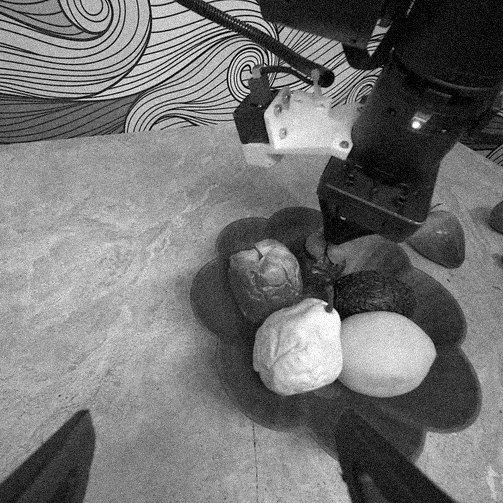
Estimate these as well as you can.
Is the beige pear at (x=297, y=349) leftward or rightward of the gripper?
right
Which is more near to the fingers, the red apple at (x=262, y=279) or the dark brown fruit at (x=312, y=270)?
the red apple
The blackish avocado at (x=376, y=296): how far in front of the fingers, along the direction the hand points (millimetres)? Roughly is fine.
about 162 millimetres
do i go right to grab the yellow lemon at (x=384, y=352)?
yep
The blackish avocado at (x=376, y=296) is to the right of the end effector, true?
yep
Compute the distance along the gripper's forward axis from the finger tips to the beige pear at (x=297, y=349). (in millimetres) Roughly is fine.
about 99 millimetres
